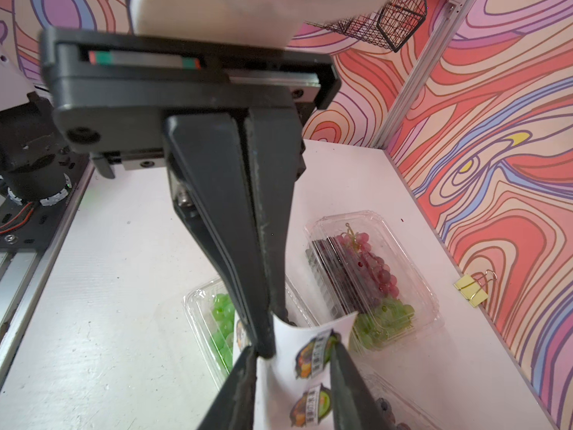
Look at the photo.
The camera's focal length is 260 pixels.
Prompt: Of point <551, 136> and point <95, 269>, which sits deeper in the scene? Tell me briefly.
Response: Point <551, 136>, I'd say.

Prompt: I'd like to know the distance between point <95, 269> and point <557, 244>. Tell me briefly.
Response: Straight line: 72.5 centimeters.

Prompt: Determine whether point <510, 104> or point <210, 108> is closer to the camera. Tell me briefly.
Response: It's point <210, 108>.

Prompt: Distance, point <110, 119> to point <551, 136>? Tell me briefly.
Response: The distance is about 63.9 centimeters.

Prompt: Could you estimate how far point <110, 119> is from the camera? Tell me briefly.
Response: Somewhere near 8.0 centimeters.

